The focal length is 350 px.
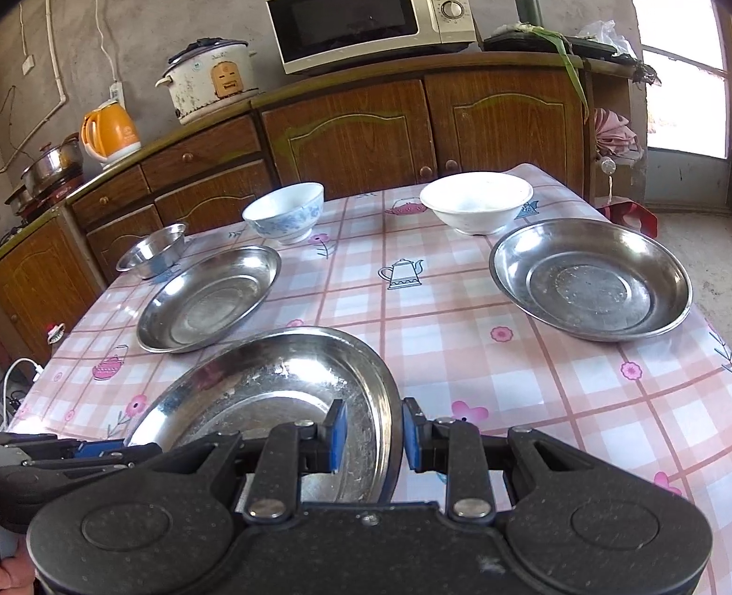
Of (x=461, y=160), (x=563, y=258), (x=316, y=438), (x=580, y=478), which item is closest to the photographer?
(x=580, y=478)

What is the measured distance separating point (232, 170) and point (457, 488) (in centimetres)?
88.5

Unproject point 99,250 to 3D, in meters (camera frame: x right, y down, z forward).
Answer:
(-0.904, -0.180, 0.937)

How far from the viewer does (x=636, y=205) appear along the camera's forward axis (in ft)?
2.75

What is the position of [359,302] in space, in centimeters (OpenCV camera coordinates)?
(-0.7, 0.6, 36.1)

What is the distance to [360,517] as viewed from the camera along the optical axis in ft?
0.17

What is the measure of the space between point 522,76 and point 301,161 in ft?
1.77

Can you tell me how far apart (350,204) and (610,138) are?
0.78 m

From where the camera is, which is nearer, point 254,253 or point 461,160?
point 254,253

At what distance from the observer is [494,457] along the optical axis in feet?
0.28

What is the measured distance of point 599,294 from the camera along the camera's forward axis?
0.28m

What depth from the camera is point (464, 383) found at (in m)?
0.25

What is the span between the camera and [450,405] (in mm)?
234

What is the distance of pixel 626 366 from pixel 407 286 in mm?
229

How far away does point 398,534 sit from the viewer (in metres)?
0.05

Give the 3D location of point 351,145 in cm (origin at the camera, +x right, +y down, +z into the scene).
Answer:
(-3.3, -34.1, 73.5)

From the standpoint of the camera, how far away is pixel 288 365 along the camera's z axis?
0.696 ft

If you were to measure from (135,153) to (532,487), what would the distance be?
42.25 inches

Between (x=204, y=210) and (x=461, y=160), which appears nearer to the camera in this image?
(x=461, y=160)

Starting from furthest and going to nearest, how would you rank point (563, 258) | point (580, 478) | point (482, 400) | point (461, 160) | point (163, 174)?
point (163, 174), point (461, 160), point (563, 258), point (482, 400), point (580, 478)

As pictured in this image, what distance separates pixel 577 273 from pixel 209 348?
39.9cm

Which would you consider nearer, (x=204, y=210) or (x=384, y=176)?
(x=384, y=176)

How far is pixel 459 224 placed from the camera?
0.42 meters
